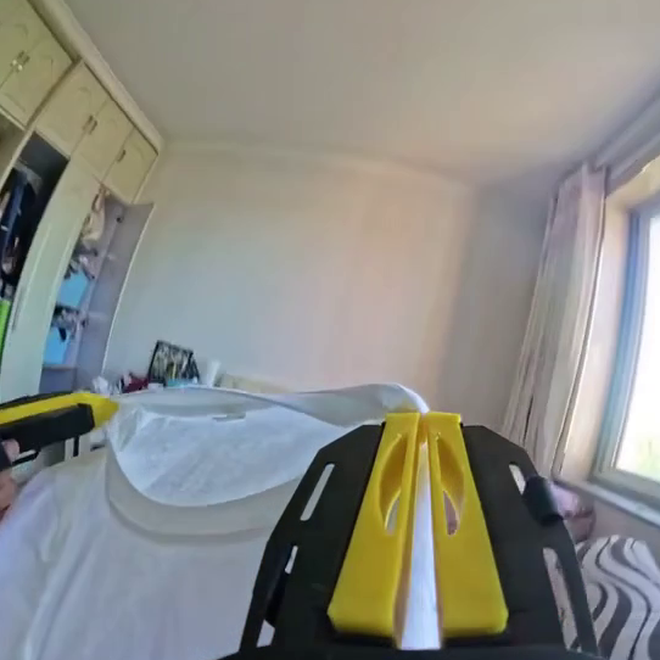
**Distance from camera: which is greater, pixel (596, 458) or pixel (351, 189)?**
pixel (351, 189)

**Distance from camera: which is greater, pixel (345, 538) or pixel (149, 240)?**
pixel (149, 240)

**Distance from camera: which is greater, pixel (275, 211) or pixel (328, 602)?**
pixel (275, 211)

